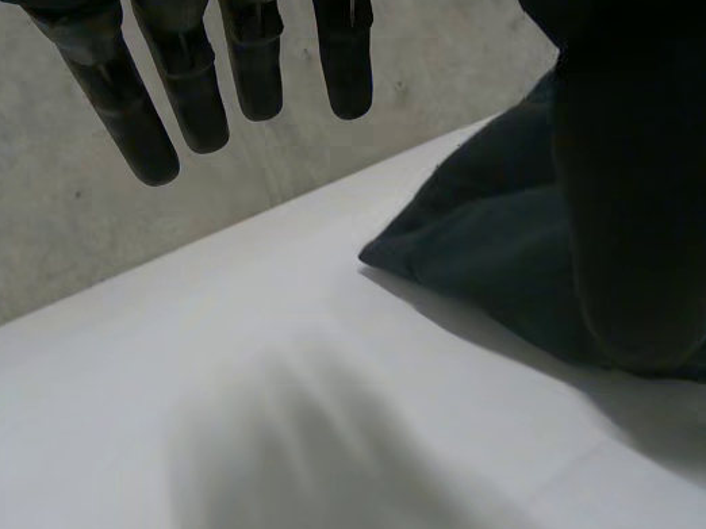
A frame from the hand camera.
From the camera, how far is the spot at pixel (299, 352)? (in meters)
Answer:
I'd say 0.328 m.
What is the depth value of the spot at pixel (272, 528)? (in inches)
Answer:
Close to 8.1 in.
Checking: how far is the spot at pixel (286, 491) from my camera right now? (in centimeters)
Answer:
It's 22.3 cm away.
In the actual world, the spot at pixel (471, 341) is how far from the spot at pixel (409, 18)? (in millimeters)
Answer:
About 554 mm, straight-line.
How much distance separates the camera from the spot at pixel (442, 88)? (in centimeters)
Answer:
Somewhere near 74.5 cm.
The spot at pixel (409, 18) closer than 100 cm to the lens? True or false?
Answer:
true
